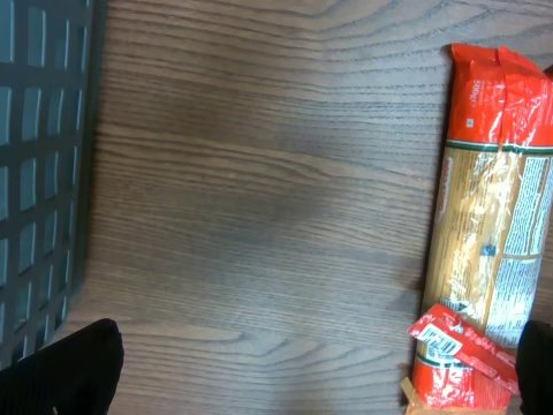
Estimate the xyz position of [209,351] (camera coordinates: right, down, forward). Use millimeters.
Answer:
(-59, 128, 339)

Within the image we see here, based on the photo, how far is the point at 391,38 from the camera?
25.9 centimetres

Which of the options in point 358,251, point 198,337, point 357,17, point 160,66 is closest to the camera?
point 357,17

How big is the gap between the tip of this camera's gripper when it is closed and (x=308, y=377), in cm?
27.3

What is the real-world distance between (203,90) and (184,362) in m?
0.23

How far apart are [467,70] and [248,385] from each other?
12.53 inches

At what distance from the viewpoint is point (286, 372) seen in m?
0.34

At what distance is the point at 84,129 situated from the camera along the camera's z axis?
0.28 m

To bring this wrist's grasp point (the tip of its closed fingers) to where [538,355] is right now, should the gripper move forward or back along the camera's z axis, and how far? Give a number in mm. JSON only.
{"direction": "back", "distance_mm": 20}

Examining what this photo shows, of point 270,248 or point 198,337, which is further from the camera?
point 198,337

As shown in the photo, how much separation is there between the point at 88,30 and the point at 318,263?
22.9 cm

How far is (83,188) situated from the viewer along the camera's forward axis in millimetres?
297

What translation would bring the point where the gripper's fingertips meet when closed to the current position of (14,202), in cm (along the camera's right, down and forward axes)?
(-14.0, -3.7, 10.6)

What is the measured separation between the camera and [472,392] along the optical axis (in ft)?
0.96

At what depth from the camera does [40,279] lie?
9.78 inches

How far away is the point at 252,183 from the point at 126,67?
0.405 ft

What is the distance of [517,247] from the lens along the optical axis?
25.6 centimetres

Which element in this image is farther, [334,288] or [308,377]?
[308,377]

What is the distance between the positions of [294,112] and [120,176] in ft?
0.47

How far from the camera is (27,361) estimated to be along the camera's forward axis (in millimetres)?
75

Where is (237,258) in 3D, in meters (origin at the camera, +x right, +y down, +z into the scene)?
(-0.031, 0.042, 0.313)

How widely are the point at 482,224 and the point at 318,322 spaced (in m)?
0.16

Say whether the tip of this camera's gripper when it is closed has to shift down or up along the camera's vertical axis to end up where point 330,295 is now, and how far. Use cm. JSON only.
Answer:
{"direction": "down", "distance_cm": 4.1}

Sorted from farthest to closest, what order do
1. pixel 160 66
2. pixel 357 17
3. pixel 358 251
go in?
pixel 358 251 → pixel 160 66 → pixel 357 17

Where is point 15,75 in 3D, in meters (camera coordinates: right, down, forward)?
(-0.118, -0.060, 0.182)

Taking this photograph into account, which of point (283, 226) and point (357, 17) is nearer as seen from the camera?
point (357, 17)

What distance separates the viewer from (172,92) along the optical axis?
0.28m
